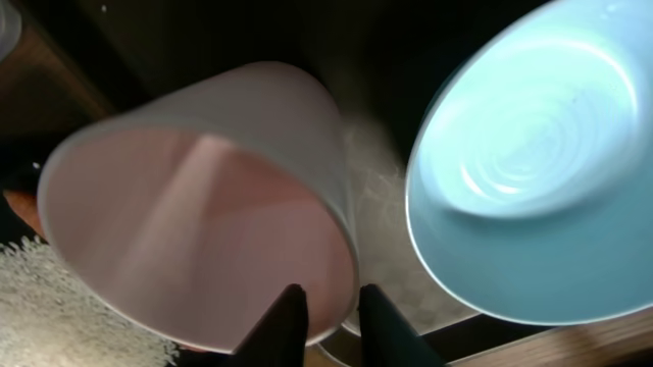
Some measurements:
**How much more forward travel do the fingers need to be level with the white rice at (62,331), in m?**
0.082 meters

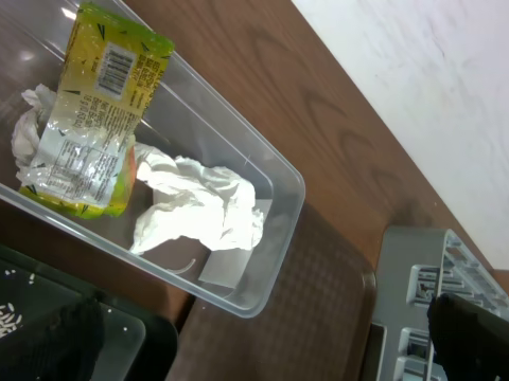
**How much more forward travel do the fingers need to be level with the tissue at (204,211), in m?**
0.178 meters

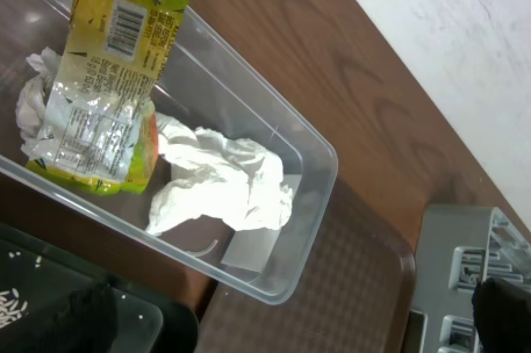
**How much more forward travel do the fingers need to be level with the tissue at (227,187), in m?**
0.178 meters

